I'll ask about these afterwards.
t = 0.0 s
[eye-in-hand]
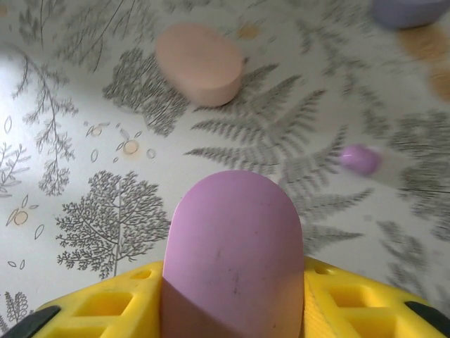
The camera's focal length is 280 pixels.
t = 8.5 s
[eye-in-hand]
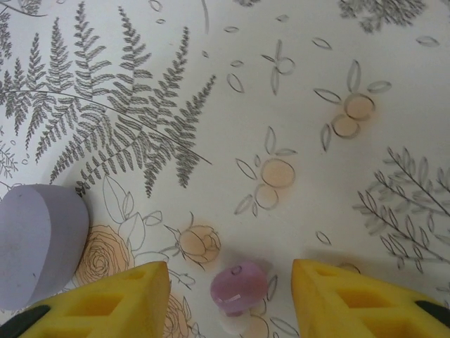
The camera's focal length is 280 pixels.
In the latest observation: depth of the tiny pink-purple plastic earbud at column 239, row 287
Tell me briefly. Roughly 95 mm.
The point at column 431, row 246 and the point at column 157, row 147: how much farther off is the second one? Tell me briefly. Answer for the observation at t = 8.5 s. By about 41 mm.
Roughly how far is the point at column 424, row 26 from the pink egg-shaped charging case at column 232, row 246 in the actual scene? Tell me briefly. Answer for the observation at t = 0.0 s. Roughly 238 mm.
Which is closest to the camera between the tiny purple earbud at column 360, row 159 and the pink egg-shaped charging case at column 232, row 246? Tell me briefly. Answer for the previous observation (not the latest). The pink egg-shaped charging case, I think.
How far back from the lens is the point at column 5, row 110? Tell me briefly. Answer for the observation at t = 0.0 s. 179 mm, roughly.
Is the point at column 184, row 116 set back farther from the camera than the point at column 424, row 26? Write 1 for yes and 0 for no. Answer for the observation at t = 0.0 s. 0
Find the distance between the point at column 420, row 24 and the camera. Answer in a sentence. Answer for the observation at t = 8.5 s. It's roughly 90 mm from the lens.
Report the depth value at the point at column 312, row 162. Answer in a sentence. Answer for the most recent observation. I'd estimate 101 mm.
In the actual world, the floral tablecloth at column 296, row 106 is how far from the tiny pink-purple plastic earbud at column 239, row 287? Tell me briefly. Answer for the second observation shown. About 69 mm.
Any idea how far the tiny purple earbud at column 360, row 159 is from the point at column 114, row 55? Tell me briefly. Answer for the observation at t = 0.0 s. Looks like 180 mm.
